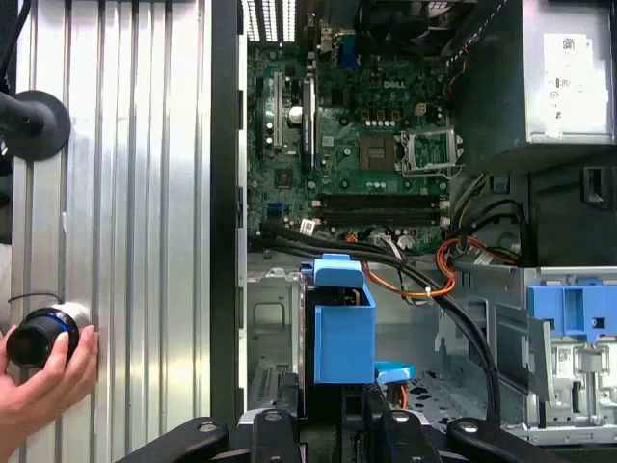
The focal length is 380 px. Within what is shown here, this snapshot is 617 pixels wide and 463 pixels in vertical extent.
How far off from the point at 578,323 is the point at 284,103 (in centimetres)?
36.6

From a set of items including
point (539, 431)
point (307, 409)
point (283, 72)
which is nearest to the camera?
point (307, 409)

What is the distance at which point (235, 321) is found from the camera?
285mm

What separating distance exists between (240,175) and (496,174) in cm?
30.5

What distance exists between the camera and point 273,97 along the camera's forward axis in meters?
0.448

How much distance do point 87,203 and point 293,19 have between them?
1.039 ft

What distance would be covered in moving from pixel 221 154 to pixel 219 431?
0.725ft

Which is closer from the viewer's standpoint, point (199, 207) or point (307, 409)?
point (307, 409)

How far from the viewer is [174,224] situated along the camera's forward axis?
454mm

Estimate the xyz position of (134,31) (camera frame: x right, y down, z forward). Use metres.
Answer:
(-0.212, -0.249, 0.460)

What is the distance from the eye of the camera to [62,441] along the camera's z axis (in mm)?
435

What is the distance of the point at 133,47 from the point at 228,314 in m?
0.373

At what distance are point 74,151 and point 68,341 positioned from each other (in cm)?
22.1

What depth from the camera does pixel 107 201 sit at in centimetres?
45.2

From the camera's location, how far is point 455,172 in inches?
17.71

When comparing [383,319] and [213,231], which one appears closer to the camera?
[213,231]

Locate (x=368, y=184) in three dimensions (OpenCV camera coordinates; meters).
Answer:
(0.071, -0.060, 0.452)

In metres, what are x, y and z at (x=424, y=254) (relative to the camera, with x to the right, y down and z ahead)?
(0.137, 0.022, 0.451)

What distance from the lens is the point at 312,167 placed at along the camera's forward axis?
0.435 meters

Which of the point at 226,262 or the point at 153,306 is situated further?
the point at 153,306

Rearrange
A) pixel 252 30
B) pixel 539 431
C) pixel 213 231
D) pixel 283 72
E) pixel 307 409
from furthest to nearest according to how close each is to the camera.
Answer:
pixel 283 72
pixel 252 30
pixel 539 431
pixel 213 231
pixel 307 409

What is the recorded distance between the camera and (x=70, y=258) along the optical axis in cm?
44.7

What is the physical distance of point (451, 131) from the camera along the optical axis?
1.458ft
